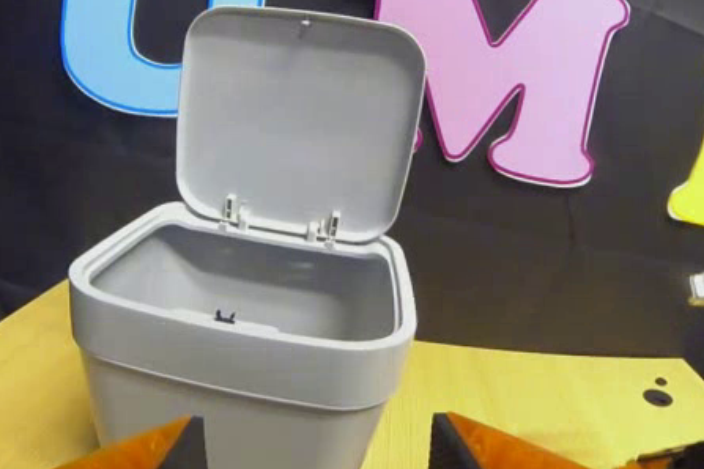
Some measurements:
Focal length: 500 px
Q1. Am I right that the lid is wider than 400 millimetres?
[1] Yes
[2] No
A1. [2]

